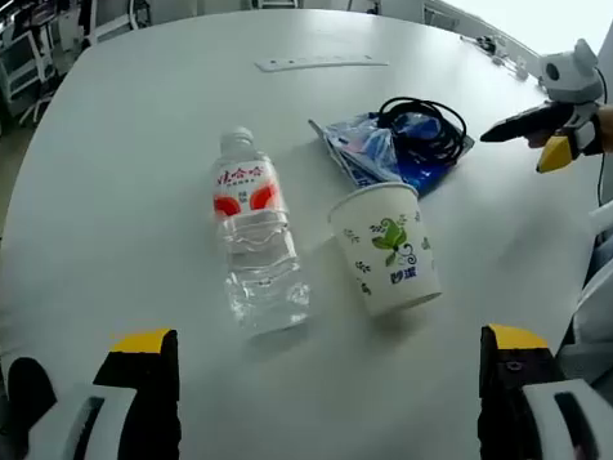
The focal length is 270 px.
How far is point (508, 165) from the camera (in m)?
0.380
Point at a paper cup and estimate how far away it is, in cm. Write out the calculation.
Position in the image: (376, 222)
Edges: (347, 259), (427, 235)
Span in pixels = sqrt((427 - 347)**2 + (259 - 235)**2) = 84 px
Physical span ~ 5.8 cm
Distance = focal length * physical span / span in pixels = 270 * 5.8 / 84 = 18.6 cm
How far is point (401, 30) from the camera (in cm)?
89.4
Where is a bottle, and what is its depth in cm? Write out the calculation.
Position in the image: (267, 291)
Edges: (220, 239), (287, 220)
Span in pixels = sqrt((287 - 220)**2 + (239 - 220)**2) = 70 px
Physical span ~ 4.6 cm
Distance = focal length * physical span / span in pixels = 270 * 4.6 / 70 = 17.7 cm
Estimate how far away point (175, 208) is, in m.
0.222
